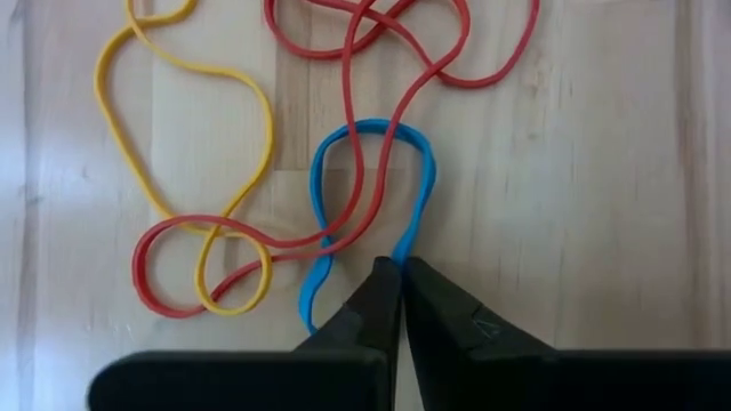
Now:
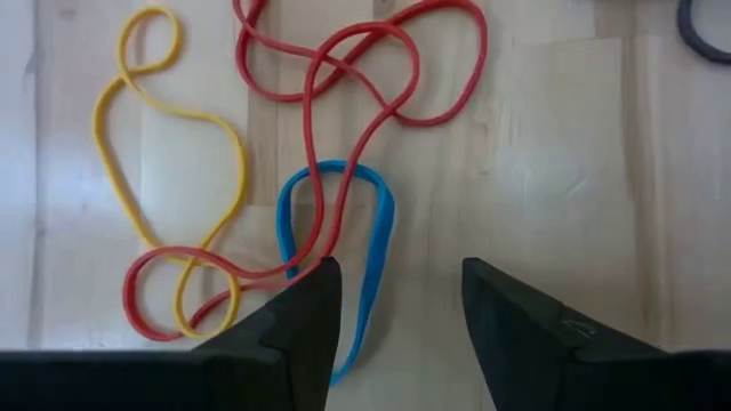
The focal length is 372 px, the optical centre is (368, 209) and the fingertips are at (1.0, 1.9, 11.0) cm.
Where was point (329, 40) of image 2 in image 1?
out of view
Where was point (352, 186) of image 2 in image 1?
[393, 151]
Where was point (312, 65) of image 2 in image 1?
[353, 20]
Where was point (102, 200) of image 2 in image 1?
[106, 167]
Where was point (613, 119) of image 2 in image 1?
[666, 84]
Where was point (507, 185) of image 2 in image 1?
[556, 151]
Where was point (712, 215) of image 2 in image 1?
out of view
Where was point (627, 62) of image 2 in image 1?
[682, 24]
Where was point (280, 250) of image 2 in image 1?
[313, 218]
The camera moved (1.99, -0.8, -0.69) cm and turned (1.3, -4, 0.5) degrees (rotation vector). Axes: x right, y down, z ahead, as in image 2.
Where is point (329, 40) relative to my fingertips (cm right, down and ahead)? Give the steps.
Match in image 1: out of view, so can't triangulate
Depth ≈ 11.4 cm
Right of the camera = (x − centre x) × depth / focal length = (329 − 368) × 11.4 / 372 = -1.2 cm
Down from the camera = (y − centre y) × depth / focal length = (40 − 209) × 11.4 / 372 = -5.2 cm
Offset = (right, down, depth) − fingertips = (-1.2, -5.2, 11.4) − (1.0, 1.9, 11.0) = (-2.2, -7.1, 0.4) cm
Would closing now pinch that exact spot? no
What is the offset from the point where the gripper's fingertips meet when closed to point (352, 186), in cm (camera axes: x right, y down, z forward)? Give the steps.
Match in image 1: (393, 151)
Lens distortion: small
Corrected for the turn = (393, 151) rotated by (-1.3, 4, -0.5) degrees = (419, 159)
Disparity in x = 419 − 352 = 67 px
Pixels from centre = 419 − 368 = 51 px
Depth = (focal length × move right − pixels from centre × move ahead) / disparity = (372 × 1.99 − 51 × (-0.69)) / 67 = (740.28 − (-35.19)) / 67 = 775.47 / 67 = 11.6 cm
Right of the camera = (x − centre x) × depth / focal length = (352 − 368) × 11.6 / 372 = -0.5 cm
Down from the camera = (y − centre y) × depth / focal length = (186 − 209) × 11.6 / 372 = -0.7 cm
Offset = (right, down, depth) − fingertips = (-0.5, -0.7, 11.6) − (1.0, 1.9, 11.0) = (-1.5, -2.6, 0.6) cm
Would closing now pinch that exact spot? no
